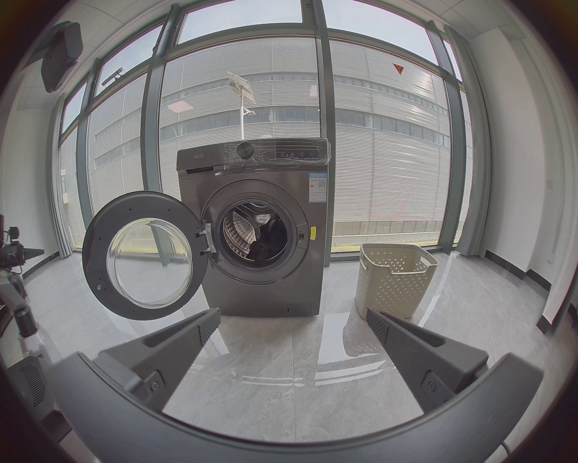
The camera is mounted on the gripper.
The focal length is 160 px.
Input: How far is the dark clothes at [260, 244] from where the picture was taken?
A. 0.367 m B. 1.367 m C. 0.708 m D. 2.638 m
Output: C. 0.708 m
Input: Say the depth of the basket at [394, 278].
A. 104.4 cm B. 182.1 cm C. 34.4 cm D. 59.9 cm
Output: D. 59.9 cm
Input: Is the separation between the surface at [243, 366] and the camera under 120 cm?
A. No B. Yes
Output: B. Yes
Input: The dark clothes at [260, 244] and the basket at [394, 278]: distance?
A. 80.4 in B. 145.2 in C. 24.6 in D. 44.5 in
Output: C. 24.6 in
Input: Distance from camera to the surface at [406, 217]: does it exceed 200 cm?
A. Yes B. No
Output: B. No
